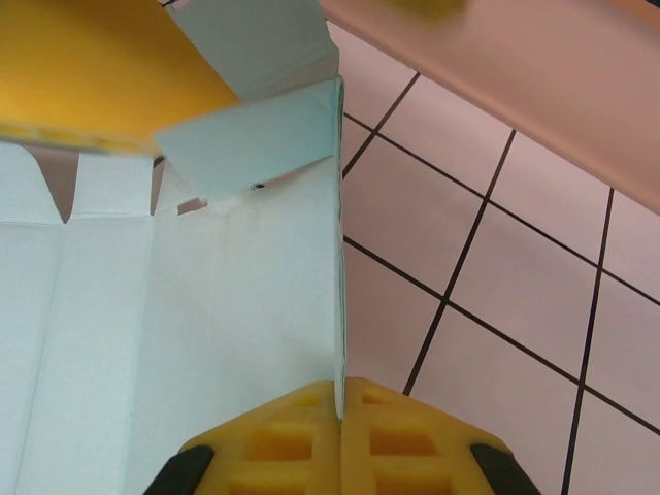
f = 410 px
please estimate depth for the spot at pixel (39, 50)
The spot at pixel (39, 50) sits about 8.4 cm away.
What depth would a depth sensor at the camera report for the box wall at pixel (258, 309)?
Estimated at 14.1 cm.
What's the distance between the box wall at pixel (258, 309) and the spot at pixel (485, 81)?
Approximately 33.9 cm.
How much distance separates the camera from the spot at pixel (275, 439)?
Depth: 7.1 cm.
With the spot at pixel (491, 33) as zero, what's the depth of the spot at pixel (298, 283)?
Around -21.7 cm, I think.
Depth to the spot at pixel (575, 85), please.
The depth is 34.4 cm.
